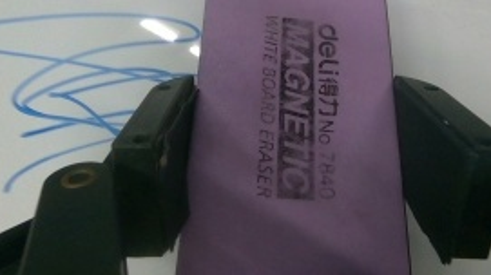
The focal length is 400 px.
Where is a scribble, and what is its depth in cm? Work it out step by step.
Location: (84, 69)
Edge pixels: (12, 96), (194, 25)
Apparent span = √((194 − 12)² + (96 − 25)²) = 195 px
True span ≈ 7.3 cm
Depth = focal length × true span ÷ apparent span = 400 × 7.3 ÷ 195 = 15.0 cm
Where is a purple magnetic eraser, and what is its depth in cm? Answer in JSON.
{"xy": [294, 237], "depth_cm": 8.2}
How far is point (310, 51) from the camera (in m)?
0.098
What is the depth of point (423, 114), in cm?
8.1
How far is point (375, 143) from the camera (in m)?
0.090
